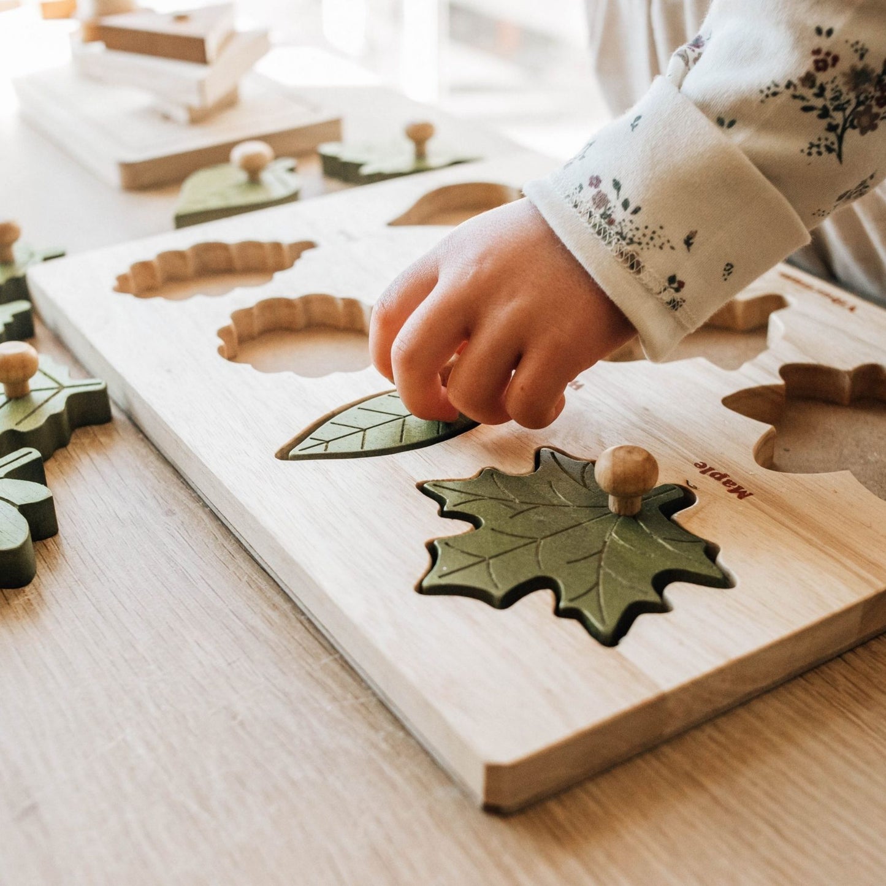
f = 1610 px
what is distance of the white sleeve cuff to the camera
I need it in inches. 17.9 in
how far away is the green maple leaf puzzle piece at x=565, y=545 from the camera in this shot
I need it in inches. 17.3 in
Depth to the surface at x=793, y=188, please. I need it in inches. 17.9 in
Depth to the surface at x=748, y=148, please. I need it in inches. 17.7 in
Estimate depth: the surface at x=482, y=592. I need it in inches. 16.7 in
